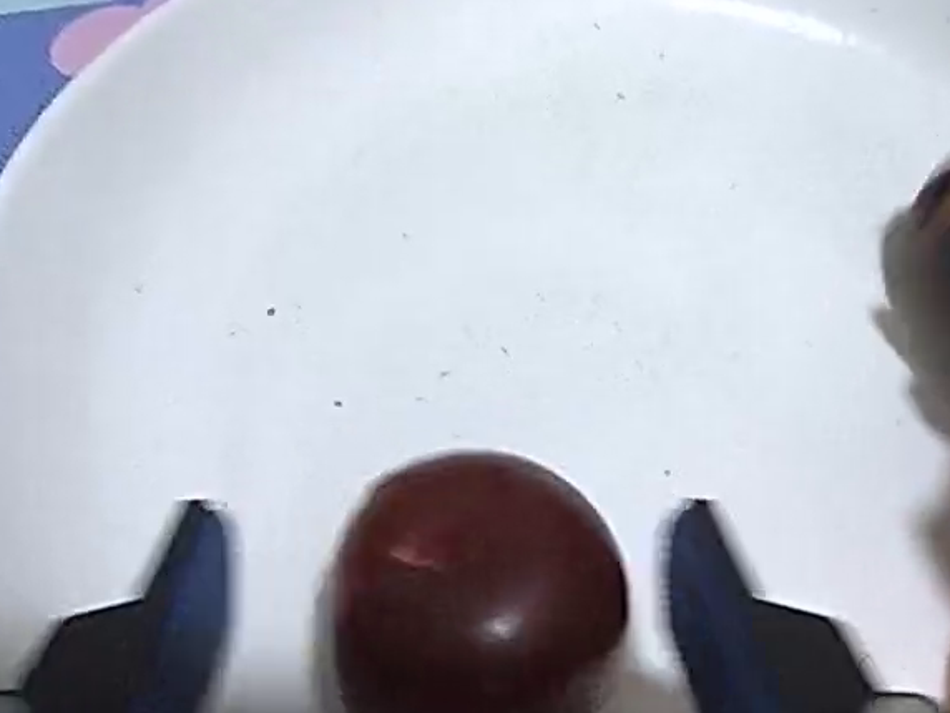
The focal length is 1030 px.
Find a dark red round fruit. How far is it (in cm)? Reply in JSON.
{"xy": [474, 577], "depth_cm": 10.8}
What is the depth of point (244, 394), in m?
0.168
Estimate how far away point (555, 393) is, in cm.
17.6
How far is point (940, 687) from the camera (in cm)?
14.0
